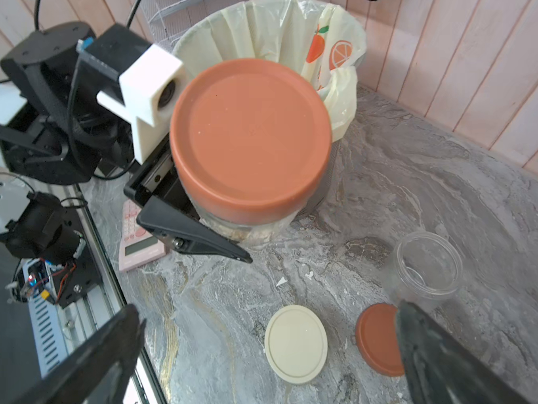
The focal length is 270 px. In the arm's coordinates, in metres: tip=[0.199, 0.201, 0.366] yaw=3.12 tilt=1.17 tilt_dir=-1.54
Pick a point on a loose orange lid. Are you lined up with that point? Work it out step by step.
Loose orange lid: pixel (376, 338)
Going straight down, the gripper lands at: (299, 382)
Gap right in the image ≈ 0.108 m
Gap up in the image ≈ 0.049 m
Image right, in the arm's axes = (cos(yaw), sin(yaw)) = (cos(3.12), sin(3.12)) = (-1.000, 0.022)
Image up, in the arm's axes = (-sin(yaw), cos(yaw)) = (-0.022, -1.000)
Move = gap right × image right + gap up × image up = 0.108 × (-1.000, 0.022) + 0.049 × (-0.022, -1.000) = (-0.109, -0.047) m
New position = tip + move = (0.199, 0.201) + (-0.109, -0.047) = (0.090, 0.154) m
Distance to move = √((-0.109)² + (-0.047)²) = 0.119 m
Lined up (within 0.02 m)? 0.119 ≥ 0.02, so no
